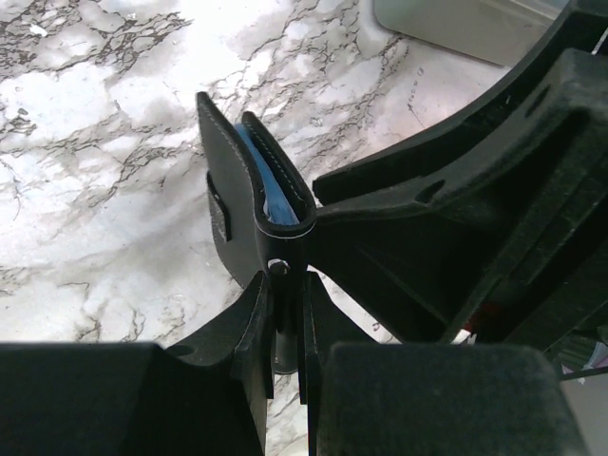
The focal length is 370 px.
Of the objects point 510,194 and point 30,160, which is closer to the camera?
point 510,194

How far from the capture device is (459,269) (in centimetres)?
11.8

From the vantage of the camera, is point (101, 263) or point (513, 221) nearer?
point (513, 221)

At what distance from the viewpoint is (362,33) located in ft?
1.04

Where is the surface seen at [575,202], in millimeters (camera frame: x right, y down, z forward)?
(55, -6, 76)

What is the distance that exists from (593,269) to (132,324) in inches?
10.32

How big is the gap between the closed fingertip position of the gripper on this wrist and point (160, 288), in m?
0.15

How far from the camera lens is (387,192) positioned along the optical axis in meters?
0.12

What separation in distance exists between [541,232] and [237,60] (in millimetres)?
252

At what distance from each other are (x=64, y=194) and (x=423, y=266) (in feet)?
0.74

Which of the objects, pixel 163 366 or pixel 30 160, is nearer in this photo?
pixel 163 366

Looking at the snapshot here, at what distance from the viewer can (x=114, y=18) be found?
9.40 inches

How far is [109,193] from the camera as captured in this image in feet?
0.81

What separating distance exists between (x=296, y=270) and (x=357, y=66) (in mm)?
261

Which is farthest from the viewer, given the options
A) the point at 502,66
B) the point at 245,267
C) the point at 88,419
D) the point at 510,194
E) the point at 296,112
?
the point at 502,66

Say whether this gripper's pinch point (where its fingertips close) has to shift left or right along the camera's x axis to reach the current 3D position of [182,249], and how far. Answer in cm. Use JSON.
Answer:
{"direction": "left", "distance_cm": 8.3}

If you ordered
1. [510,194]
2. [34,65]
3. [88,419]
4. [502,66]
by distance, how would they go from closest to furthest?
[88,419], [510,194], [34,65], [502,66]

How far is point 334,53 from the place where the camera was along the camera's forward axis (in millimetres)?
308

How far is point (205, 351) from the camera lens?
0.07 meters

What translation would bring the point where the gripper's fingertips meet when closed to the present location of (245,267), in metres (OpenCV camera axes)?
(-0.019, -0.004, 0.006)

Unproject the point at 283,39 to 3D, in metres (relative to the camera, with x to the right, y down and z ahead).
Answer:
(-0.018, -0.150, 0.288)

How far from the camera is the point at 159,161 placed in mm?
257

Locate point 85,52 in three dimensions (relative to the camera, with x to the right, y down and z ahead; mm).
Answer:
(-141, -114, 234)

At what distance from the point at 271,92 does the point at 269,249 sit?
8.52 inches

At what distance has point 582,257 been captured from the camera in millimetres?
88

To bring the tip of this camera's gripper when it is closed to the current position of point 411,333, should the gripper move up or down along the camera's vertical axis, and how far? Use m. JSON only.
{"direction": "down", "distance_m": 0.020}

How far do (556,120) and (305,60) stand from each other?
262 millimetres
